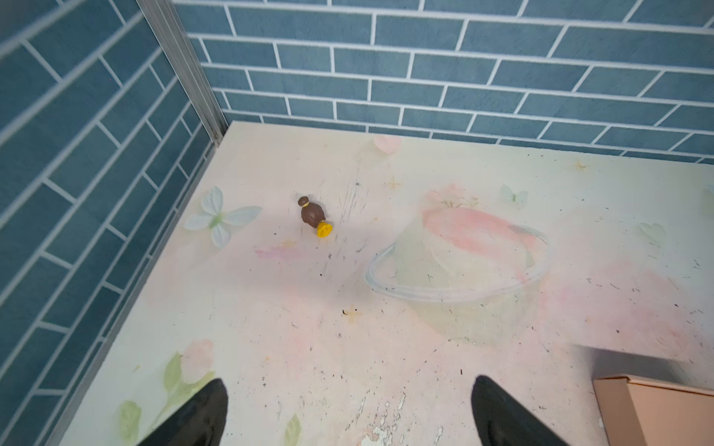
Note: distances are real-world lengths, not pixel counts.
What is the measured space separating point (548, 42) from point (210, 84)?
0.550m

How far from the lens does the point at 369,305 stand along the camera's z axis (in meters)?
0.328

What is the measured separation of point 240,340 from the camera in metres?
0.310

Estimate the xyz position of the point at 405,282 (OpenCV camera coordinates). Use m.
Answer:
(0.080, 0.050, 0.343)

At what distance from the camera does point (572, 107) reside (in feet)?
1.339

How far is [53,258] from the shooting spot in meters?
0.288

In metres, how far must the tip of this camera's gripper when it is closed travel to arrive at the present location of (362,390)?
0.216

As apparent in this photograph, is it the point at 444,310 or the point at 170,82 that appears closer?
the point at 444,310

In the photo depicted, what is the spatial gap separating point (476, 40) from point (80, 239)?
0.583 m

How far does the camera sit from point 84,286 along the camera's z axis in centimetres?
32.3

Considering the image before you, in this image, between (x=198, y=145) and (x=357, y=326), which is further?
(x=198, y=145)

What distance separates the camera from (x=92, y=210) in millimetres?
323

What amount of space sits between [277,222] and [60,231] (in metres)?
0.248

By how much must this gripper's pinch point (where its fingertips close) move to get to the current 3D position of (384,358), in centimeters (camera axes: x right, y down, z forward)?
(4.5, 7.6, 20.4)

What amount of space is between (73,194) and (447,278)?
1.576 ft

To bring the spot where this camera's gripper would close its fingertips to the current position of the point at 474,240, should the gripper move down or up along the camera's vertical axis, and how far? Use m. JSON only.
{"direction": "up", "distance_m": 0.055}

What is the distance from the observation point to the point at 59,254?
0.964ft

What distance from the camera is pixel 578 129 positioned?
0.435m

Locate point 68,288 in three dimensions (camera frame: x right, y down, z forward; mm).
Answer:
(-342, 50, 307)

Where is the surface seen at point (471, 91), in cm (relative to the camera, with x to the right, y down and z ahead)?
(20.6, -23.4, 41.4)

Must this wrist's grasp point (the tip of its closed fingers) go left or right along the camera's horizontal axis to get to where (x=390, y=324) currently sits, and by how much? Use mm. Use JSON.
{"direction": "right", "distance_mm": 55}

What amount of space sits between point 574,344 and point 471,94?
14.54 inches

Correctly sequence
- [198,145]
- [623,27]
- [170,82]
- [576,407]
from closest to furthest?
[576,407] → [623,27] → [170,82] → [198,145]

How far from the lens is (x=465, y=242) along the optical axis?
371mm

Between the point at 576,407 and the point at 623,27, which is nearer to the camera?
the point at 576,407

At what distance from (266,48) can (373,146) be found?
230 millimetres

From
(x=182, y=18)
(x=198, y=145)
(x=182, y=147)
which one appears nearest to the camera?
(x=182, y=18)
